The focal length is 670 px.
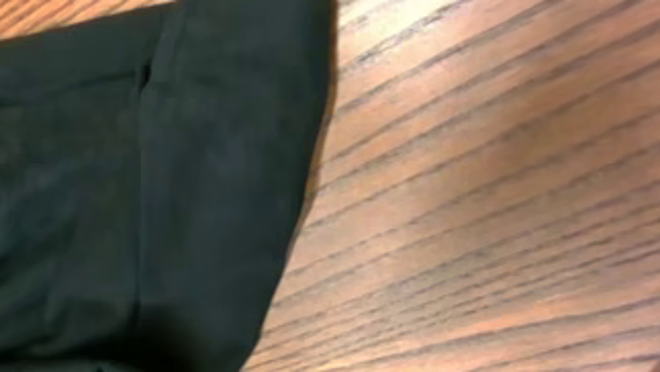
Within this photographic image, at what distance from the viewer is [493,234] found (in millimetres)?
222

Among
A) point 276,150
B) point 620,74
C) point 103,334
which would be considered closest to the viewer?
point 620,74

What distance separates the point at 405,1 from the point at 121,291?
149mm

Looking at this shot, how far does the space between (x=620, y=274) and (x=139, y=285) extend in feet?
0.535

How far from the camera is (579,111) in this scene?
0.210 meters

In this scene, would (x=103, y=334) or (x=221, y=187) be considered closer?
(x=221, y=187)

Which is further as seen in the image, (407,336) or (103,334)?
(103,334)

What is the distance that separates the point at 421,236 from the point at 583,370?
0.066m

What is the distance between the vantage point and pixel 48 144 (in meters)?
0.242

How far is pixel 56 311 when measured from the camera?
0.259 metres

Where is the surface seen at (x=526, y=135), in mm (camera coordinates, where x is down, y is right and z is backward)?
(-15, 57, -214)

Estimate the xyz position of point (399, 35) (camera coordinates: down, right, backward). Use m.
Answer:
(-0.046, 0.020, -0.213)

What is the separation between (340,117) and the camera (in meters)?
0.222

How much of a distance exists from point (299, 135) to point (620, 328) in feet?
0.378

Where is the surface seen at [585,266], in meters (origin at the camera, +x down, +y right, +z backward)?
(0.025, 0.076, -0.220)

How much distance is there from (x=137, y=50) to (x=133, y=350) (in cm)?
11.9

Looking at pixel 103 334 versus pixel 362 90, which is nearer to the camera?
pixel 362 90

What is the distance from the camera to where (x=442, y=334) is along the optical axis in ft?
0.766

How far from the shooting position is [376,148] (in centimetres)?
22.2

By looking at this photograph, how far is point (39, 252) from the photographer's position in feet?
0.835

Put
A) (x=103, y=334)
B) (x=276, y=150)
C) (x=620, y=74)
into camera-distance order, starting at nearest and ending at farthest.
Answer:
(x=620, y=74)
(x=276, y=150)
(x=103, y=334)

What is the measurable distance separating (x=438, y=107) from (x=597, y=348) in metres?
0.091

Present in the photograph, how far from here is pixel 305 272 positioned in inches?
9.34
